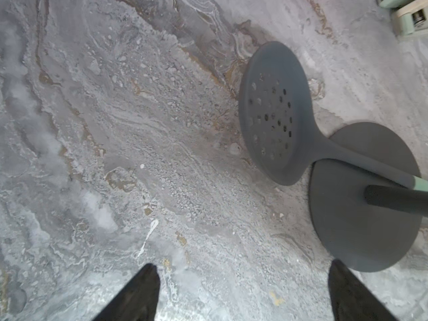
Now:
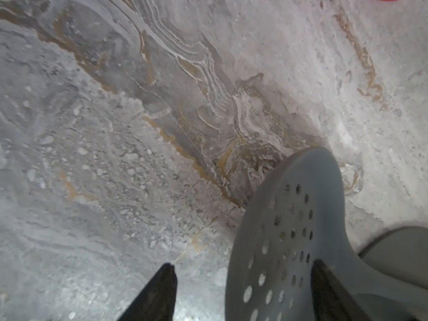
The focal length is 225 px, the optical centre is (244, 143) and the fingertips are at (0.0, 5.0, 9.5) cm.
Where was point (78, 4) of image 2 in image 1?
out of view
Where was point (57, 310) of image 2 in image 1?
[133, 162]
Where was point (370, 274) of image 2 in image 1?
[335, 147]
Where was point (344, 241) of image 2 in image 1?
[315, 126]
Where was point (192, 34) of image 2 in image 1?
out of view
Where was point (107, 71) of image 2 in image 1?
[155, 18]
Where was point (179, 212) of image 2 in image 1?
[204, 105]
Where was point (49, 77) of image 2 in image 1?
[122, 21]
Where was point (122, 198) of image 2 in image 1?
[168, 95]
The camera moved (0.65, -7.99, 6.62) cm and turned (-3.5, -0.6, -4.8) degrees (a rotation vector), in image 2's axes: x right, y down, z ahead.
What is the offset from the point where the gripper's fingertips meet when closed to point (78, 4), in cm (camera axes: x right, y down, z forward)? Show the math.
Same point in image 1: out of view, so can't triangulate
Depth ≈ 11.1 cm
Right of the camera ≈ -8.2 cm
Down from the camera ≈ -6.5 cm
From the fingertips = (right, down, depth) - fingertips = (-8.2, -6.5, 11.1) - (0.0, 5.0, 9.5) = (-8.2, -11.5, 1.6) cm
Between the fingers? no
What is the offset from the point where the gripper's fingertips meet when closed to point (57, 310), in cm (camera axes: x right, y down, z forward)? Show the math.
Same point in image 1: (133, 162)
Lens distortion: small
With the camera's turn undone = (133, 162) rotated by (3.5, 0.6, 4.8) degrees = (136, 139)
Parallax in y = 139 - 310 = -171 px
Pixels from centre = 139 - 143 = -4 px
Depth = (focal length · move down - pixels from centre · move ahead) / parallax = (225 · (-7.99) - (-4) · 6.62) / (-171) = (-1797.75 - (-26.48)) / (-171) = -1771.27 / (-171) = 10.4 cm
Right of the camera ≈ -8.7 cm
Down from the camera ≈ 7.2 cm
From the fingertips = (right, down, depth) - fingertips = (-8.7, 7.2, 10.4) - (0.0, 5.0, 9.5) = (-8.7, 2.2, 0.9) cm
Between the fingers? no
